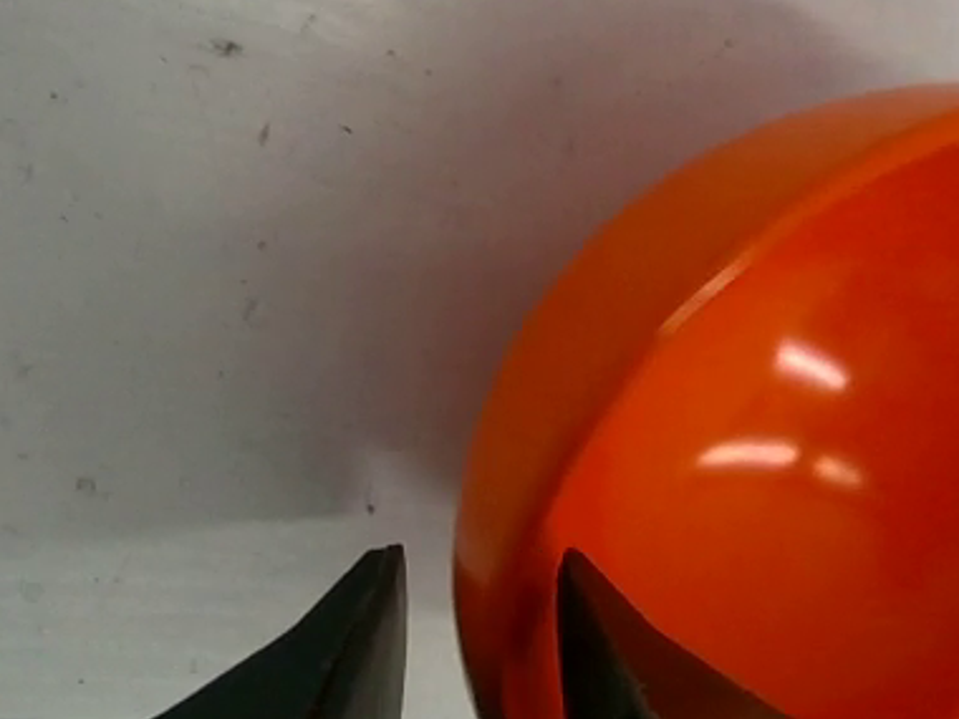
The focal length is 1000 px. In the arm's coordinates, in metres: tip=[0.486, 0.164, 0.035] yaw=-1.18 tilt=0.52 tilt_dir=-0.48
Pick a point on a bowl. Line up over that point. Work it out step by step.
Bowl: pixel (869, 397)
Going straight down, the gripper lands at: (439, 477)
Gap right in the image ≈ 0.069 m
Gap up in the image ≈ 0.008 m
Image right, in the arm's axes = (cos(yaw), sin(yaw)) = (cos(-1.18), sin(-1.18)) = (0.381, -0.925)
Image up, in the arm's axes = (-sin(yaw), cos(yaw)) = (0.925, 0.381)
Move = gap right * image right + gap up * image up = 0.069 * (0.381, -0.925) + 0.008 * (0.925, 0.381) = (0.034, -0.061) m
Goal = tip + move = (0.486, 0.164) + (0.034, -0.061) = (0.520, 0.103) m
Length of the move = sqrt(0.034^2 + (-0.061)^2) = 0.070 m
Already lined up (within 0.02 m)? 0.070 >= 0.02, so no
